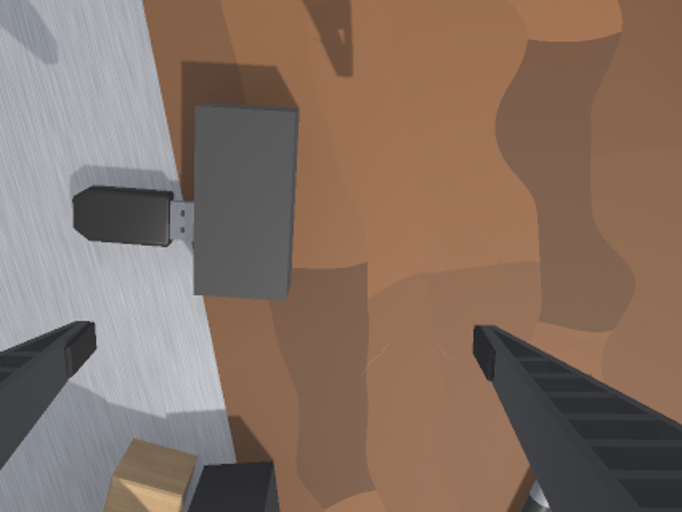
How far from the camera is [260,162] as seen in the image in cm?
21.0

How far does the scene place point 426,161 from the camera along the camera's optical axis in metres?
0.23

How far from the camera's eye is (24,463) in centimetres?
26.8

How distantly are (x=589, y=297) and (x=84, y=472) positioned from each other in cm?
21.4

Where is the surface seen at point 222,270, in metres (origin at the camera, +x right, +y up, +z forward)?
(-0.041, -0.005, 0.220)

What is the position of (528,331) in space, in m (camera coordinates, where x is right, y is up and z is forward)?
(0.071, -0.028, 0.247)

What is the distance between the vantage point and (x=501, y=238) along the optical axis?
23.7cm

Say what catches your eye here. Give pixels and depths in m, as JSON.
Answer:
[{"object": "block", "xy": [244, 199], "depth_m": 0.213}, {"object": "plug", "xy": [132, 215], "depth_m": 0.227}]

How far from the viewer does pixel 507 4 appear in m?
0.21

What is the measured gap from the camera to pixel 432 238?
9.33 inches

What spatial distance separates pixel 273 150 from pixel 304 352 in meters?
0.08

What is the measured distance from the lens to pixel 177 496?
0.24m

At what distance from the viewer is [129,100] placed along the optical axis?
227 mm
